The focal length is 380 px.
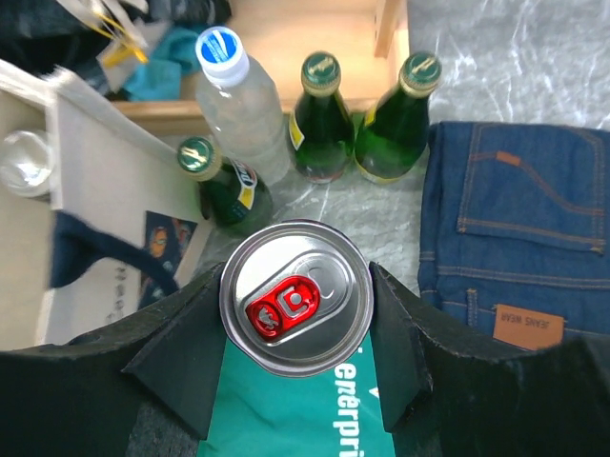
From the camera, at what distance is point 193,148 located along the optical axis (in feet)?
0.811

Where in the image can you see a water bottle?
(238, 105)

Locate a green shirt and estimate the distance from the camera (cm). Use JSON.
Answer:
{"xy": [286, 419], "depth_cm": 34.6}

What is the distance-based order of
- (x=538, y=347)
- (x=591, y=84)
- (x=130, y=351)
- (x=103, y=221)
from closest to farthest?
(x=130, y=351) → (x=103, y=221) → (x=538, y=347) → (x=591, y=84)

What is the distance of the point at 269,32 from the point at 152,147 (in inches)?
11.00

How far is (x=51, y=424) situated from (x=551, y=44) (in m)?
0.589

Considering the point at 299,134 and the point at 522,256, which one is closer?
the point at 299,134

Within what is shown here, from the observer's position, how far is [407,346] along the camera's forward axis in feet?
0.269

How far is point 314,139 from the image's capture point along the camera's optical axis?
32.5cm

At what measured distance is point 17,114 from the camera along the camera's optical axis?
29.9cm

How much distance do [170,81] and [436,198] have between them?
12.96 inches

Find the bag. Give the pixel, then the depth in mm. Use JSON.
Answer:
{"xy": [95, 190], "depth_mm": 205}

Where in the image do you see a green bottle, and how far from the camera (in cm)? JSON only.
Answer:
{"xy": [224, 186], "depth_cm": 28.6}

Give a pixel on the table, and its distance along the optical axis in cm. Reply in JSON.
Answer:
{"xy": [515, 57], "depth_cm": 46.1}

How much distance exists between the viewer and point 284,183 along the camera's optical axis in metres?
0.438

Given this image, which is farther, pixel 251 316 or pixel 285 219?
pixel 285 219

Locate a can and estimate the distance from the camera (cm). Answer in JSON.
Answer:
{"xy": [295, 297], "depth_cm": 12.4}

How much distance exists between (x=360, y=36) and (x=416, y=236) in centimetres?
25.8

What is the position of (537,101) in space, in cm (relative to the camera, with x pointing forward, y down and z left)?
(45.0, -15.2, -27.3)

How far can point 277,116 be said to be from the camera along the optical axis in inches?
12.33

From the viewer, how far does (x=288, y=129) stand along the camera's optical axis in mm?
351

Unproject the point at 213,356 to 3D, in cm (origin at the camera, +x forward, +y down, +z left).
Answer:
(11.8, 4.1, 3.1)

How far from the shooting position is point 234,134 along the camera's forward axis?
0.984 feet
